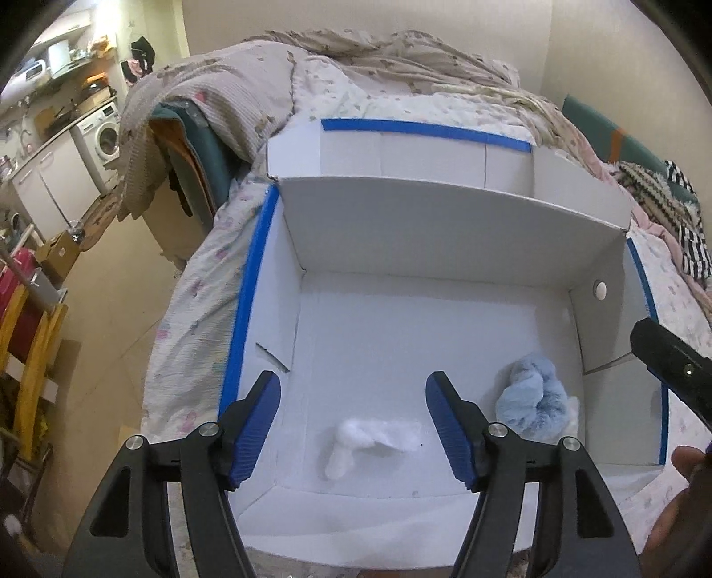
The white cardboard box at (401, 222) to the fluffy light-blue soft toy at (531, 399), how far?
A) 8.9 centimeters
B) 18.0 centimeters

B

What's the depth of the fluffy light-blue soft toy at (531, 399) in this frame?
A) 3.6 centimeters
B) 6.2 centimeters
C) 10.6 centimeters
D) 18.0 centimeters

D

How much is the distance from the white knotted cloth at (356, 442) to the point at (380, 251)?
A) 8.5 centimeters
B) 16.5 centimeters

B

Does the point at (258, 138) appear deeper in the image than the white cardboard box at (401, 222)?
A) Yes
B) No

A

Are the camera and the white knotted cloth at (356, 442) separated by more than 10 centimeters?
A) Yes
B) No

A

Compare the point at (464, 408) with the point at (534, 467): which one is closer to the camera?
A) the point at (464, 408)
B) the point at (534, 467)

B

